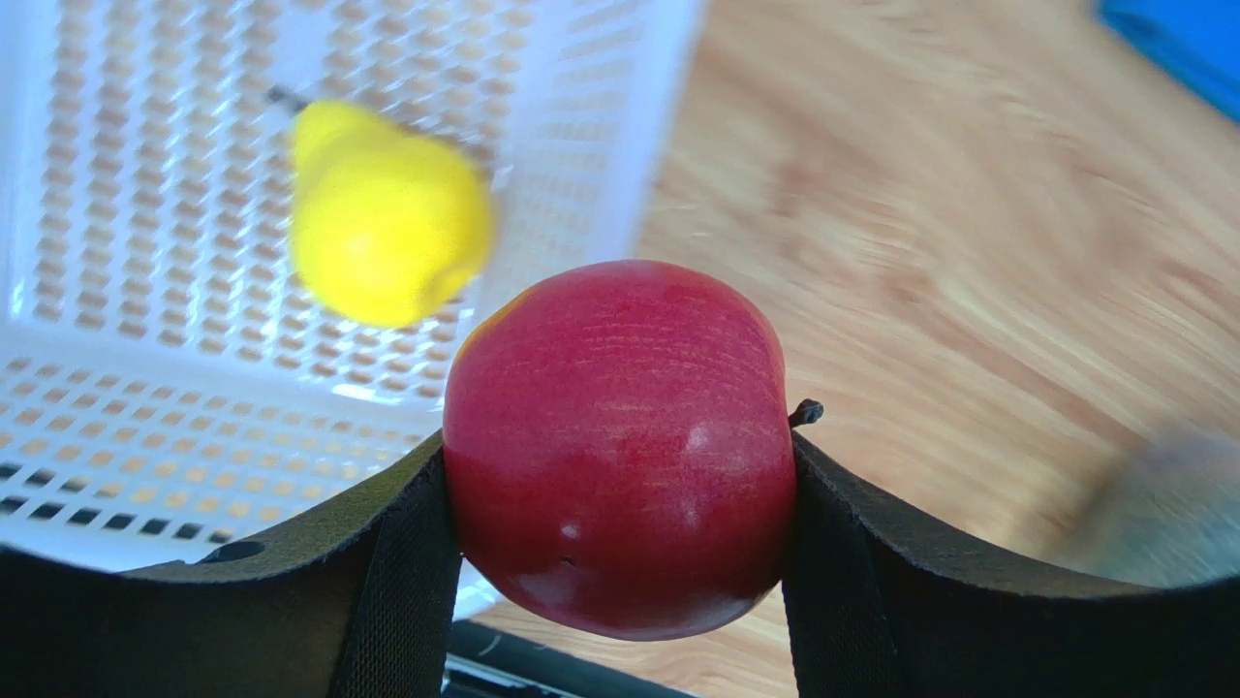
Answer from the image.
Grasp planning: width of the yellow fruit near 386,219? Report lengths in inches. A rough figure will do.
Answer: It's about 3 inches across.
Would the red fruit near 619,422 make it through a 1.6 inches-wide passage? (Y/N)
Answer: N
Estimate the distance between the camera and the red fruit near 619,422. Report lengths in inches. A rough figure will do.
Answer: Its depth is about 4 inches.
Can you tell how far the white basket is from the camera? Report lengths in inches. A rough figure will do.
Answer: Roughly 10 inches from the viewpoint.
